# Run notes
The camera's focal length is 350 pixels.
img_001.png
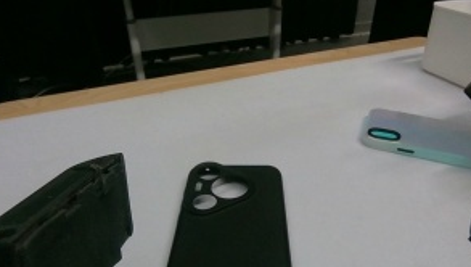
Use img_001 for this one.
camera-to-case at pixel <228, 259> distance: 21 centimetres.
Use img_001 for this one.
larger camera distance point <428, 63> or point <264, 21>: Point <264, 21>.
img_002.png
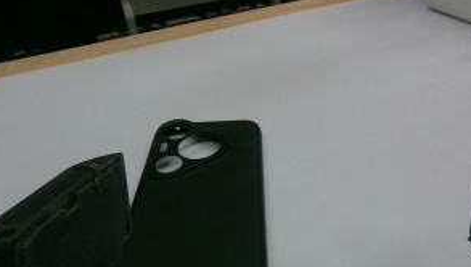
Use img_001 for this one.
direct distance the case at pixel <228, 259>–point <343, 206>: 11 centimetres.
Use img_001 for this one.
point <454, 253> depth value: 22 centimetres.
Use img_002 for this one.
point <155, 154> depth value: 24 centimetres.
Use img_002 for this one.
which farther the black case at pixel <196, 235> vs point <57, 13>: Point <57, 13>.
